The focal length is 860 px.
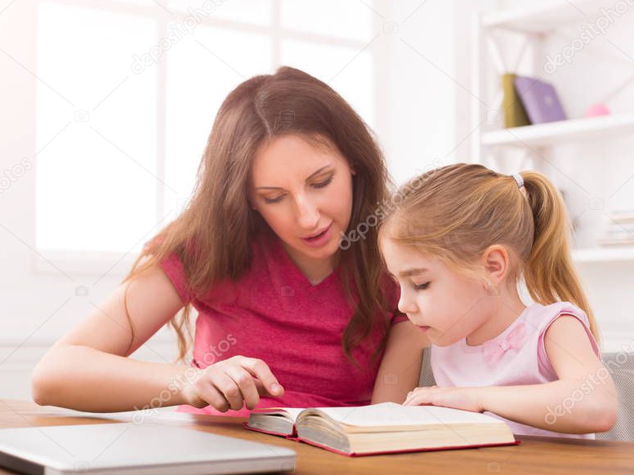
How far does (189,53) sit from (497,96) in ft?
4.13

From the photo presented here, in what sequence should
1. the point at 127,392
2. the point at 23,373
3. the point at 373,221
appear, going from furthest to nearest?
the point at 23,373, the point at 373,221, the point at 127,392

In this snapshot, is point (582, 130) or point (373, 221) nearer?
point (373, 221)

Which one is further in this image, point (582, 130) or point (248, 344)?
point (582, 130)

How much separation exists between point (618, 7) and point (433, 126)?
2.90ft

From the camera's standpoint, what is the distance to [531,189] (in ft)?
4.82

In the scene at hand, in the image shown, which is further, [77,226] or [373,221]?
[77,226]

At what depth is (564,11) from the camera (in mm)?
3247

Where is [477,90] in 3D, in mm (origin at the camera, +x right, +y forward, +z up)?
(654, 3486, 600)

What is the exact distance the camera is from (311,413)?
103 centimetres

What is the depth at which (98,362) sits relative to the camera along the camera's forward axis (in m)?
1.35

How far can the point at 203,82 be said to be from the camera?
3475 mm

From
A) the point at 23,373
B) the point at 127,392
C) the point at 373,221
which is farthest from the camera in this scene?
the point at 23,373

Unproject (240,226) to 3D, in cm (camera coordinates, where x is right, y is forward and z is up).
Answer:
(-14, 157, 2)

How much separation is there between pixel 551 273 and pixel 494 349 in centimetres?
16

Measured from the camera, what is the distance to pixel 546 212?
143 centimetres

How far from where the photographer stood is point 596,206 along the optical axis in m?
3.27

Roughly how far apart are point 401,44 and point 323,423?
3.09 m

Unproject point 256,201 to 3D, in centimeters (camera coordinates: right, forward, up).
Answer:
(-11, 155, 7)

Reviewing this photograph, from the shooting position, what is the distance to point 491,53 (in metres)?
3.52

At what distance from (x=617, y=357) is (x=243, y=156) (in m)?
0.71

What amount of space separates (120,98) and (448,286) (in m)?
2.20

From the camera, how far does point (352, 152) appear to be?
157 centimetres
